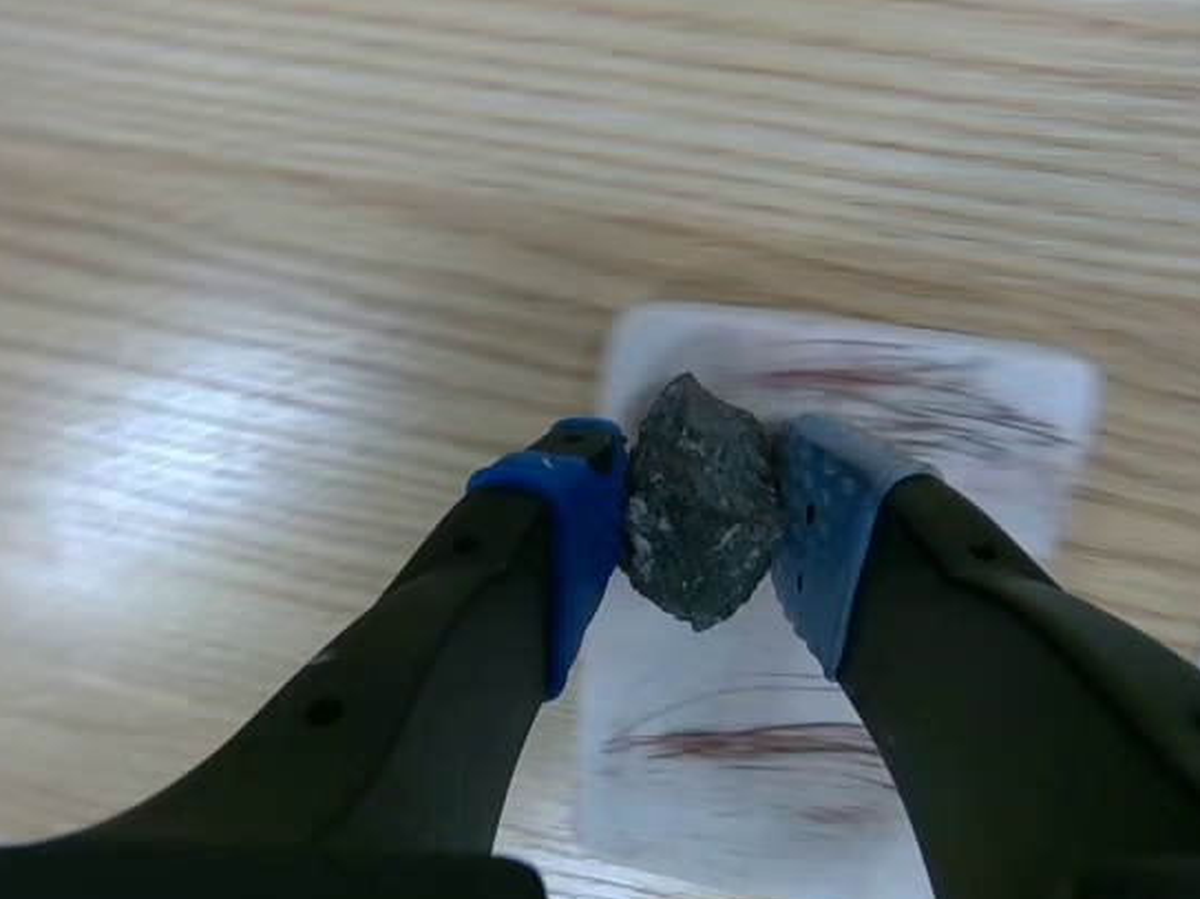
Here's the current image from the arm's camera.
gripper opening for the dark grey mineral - 1 in.
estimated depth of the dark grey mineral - 5 in.
